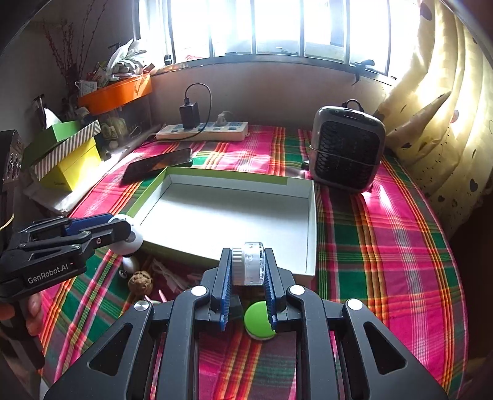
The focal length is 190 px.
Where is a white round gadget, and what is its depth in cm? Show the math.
Pixel: (249, 258)
Endpoints: (231, 263), (264, 263)
Size in the image = 264 - 231 = 33 px
Physical size ≈ 1.8 cm
Distance = focal length × physical size / size in the image = 190 × 1.8 / 33 = 10.4 cm
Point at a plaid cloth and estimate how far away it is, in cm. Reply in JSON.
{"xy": [384, 252], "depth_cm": 20.1}
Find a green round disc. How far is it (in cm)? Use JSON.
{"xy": [255, 320], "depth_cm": 13.6}
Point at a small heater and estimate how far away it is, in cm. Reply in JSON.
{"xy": [348, 139], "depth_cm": 23.3}
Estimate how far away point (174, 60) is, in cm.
47.0
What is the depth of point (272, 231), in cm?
23.7
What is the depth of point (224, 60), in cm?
44.6
